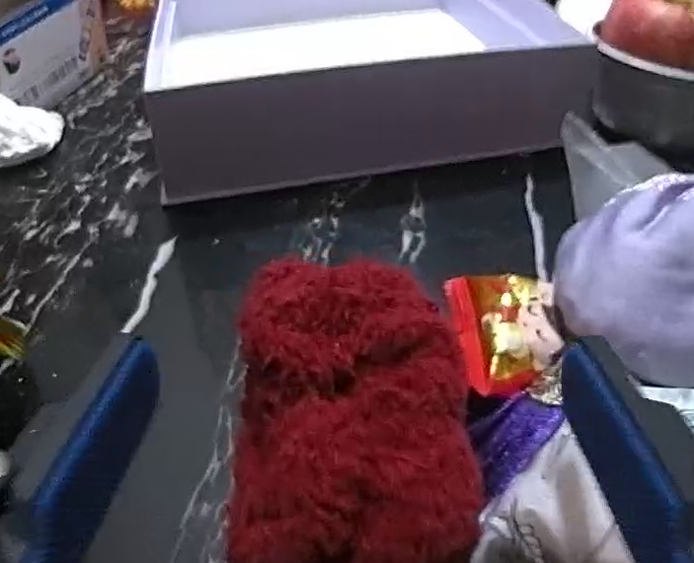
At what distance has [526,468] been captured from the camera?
13.4 centimetres

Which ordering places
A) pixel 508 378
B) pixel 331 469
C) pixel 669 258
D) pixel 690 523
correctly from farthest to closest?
1. pixel 508 378
2. pixel 669 258
3. pixel 331 469
4. pixel 690 523

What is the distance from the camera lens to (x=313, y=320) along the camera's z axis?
0.467 feet

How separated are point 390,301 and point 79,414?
0.259ft

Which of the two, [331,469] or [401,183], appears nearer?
[331,469]

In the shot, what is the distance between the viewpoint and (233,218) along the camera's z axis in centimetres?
26.7

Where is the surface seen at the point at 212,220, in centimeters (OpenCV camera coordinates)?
(-6.0, -2.6, 26.8)

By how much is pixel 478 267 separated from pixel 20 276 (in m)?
0.195

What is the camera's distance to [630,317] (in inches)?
5.78

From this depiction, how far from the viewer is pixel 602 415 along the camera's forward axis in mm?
95

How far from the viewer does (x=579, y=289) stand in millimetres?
161

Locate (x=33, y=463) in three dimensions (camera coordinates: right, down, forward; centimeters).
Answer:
(-4.5, 2.8, 7.7)

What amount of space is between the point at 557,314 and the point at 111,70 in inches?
14.21

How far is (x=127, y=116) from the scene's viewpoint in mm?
343

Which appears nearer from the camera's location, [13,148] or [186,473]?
[186,473]

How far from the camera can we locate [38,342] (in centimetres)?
21.3

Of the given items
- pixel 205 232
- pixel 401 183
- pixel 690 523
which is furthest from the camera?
pixel 401 183

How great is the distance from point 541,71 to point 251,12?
251 millimetres

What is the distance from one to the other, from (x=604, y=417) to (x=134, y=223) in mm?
228

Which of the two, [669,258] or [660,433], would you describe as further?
[669,258]

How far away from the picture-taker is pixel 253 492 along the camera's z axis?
0.119 m

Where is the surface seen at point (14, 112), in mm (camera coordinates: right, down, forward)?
(-194, -90, 305)
